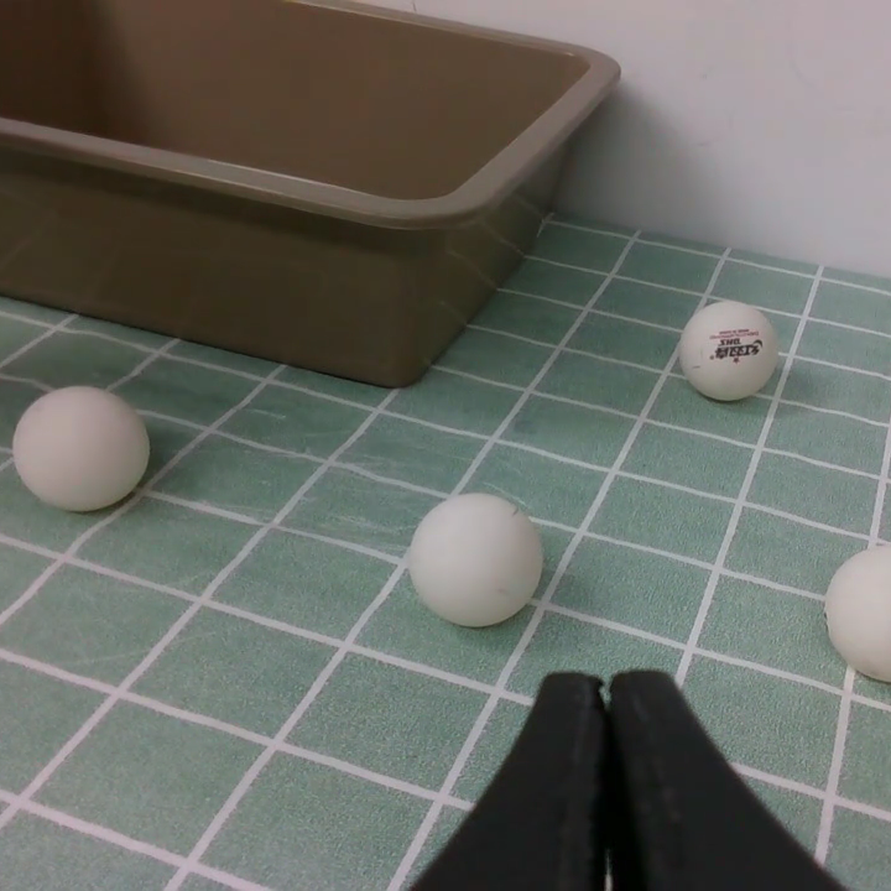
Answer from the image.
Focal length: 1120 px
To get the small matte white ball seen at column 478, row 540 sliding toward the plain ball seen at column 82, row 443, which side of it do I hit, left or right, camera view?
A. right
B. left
A
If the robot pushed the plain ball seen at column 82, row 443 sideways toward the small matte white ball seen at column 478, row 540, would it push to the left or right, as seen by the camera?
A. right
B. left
A
